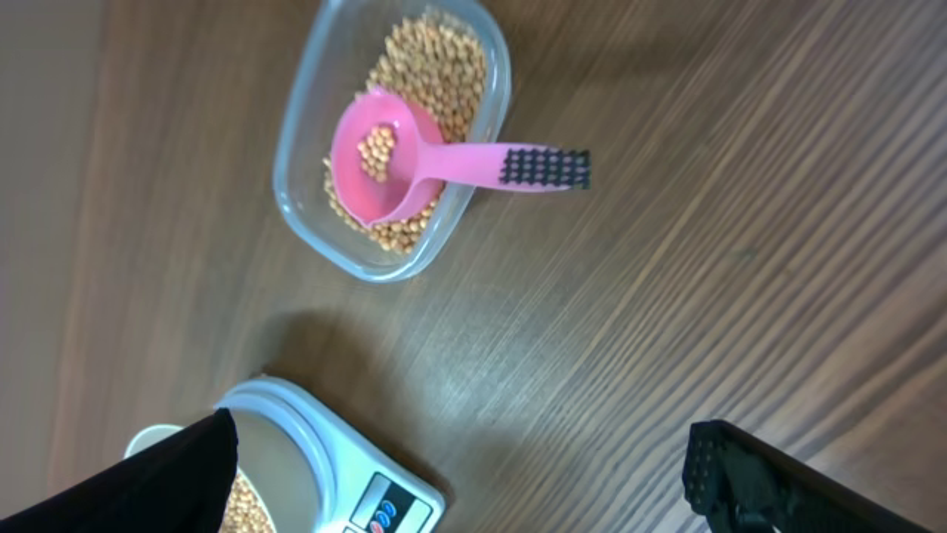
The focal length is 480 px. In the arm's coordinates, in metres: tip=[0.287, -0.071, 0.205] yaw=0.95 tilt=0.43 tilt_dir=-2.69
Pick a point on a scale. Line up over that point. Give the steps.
Scale: at (376, 498)
Spot straight below the gripper: (606, 247)
Gap right in the image ≈ -0.164 m
Gap up in the image ≈ -0.218 m
Image right, in the arm's axes = (cos(yaw), sin(yaw)) = (cos(0.95), sin(0.95)) = (0.582, 0.813)
Image up, in the arm's axes = (-sin(yaw), cos(yaw)) = (-0.813, 0.582)
Move = gap right * image right + gap up * image up = -0.164 * (0.582, 0.813) + (-0.218) * (-0.813, 0.582) = (0.082, -0.260) m
Target = tip + move = (0.287, -0.071) + (0.082, -0.260) = (0.369, -0.331) m
Distance to move = sqrt(0.082^2 + (-0.260)^2) = 0.273 m
Already lined up (within 0.02 m)? 0.273 >= 0.02, so no
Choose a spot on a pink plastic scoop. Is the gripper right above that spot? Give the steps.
Pink plastic scoop: at (497, 165)
Spot straight below the gripper: (606, 247)
Gap right in the image ≈ -0.043 m
Gap up in the image ≈ 0.050 m
Image right, in the arm's axes = (cos(yaw), sin(yaw)) = (cos(0.95), sin(0.95)) = (0.582, 0.813)
Image up, in the arm's axes = (-sin(yaw), cos(yaw)) = (-0.813, 0.582)
Move = gap right * image right + gap up * image up = -0.043 * (0.582, 0.813) + 0.050 * (-0.813, 0.582) = (-0.066, -0.006) m
Target = tip + move = (0.287, -0.071) + (-0.066, -0.006) = (0.221, -0.077) m
Distance to move = sqrt((-0.066)^2 + (-0.006)^2) = 0.066 m
Lined up (within 0.02 m)? 0.066 >= 0.02, so no
